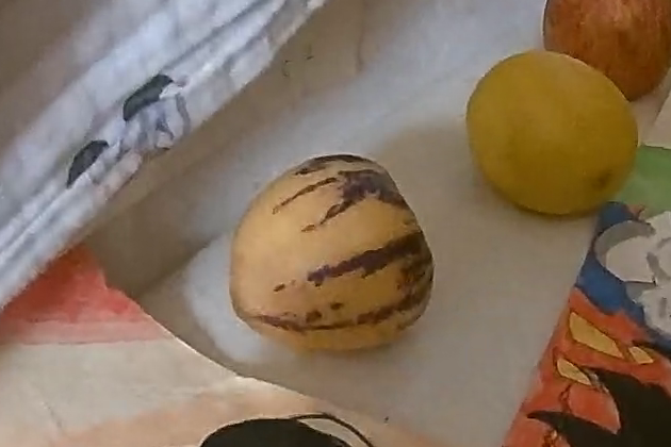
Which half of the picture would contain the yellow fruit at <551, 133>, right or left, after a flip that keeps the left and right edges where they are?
right

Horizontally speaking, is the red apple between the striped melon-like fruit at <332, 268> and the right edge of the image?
yes

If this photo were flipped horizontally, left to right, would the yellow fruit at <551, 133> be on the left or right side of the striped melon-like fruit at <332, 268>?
left

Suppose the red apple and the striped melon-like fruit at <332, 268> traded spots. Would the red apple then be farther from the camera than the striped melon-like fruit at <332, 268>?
no

